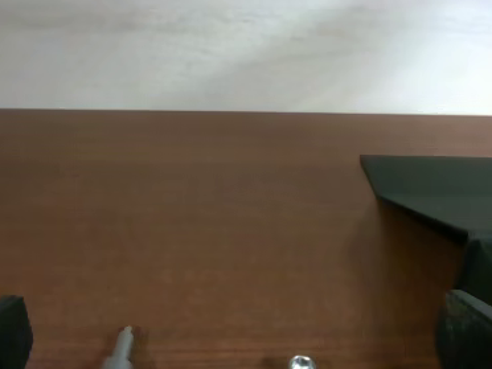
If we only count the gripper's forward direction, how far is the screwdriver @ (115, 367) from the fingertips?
10.0 centimeters
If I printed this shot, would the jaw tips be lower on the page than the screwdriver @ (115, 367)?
no
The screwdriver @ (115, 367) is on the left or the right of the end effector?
left
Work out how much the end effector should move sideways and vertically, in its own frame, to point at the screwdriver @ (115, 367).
left: 6.9 centimeters, down: 14.3 centimeters
